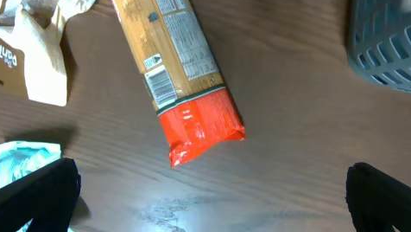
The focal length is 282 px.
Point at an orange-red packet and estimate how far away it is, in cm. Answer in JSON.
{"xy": [168, 50], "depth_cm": 31.7}
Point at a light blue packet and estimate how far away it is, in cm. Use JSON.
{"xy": [20, 161], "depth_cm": 28.3}
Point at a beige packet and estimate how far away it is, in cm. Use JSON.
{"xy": [20, 33], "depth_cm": 29.6}
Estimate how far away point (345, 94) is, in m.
0.346
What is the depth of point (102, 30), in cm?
35.4
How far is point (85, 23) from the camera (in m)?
0.355
